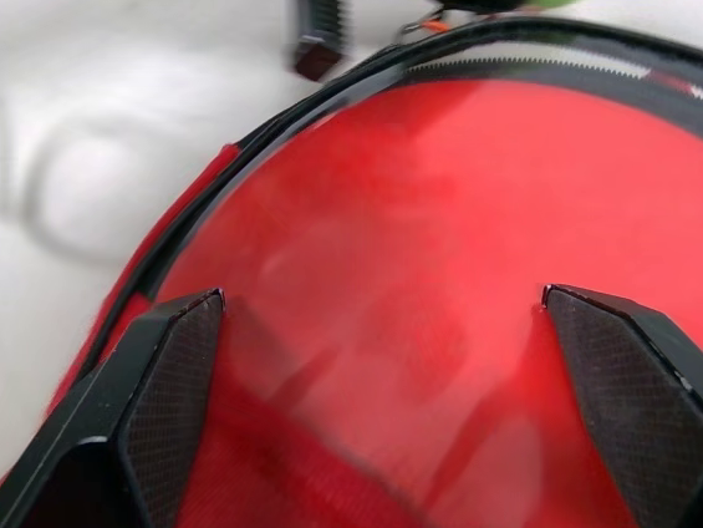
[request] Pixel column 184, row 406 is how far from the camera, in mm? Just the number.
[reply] 78
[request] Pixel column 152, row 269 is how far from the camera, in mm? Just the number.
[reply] 116
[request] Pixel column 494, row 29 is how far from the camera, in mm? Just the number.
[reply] 152
